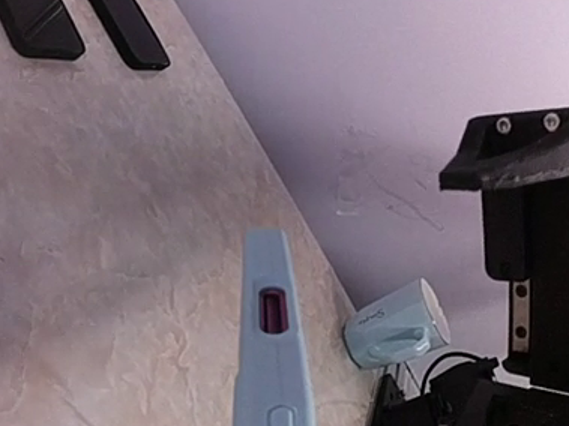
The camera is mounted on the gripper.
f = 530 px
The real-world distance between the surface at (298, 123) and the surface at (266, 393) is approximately 0.700 metres.
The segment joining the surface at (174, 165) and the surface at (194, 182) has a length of 0.026 metres.
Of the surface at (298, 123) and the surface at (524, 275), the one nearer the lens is the surface at (524, 275).
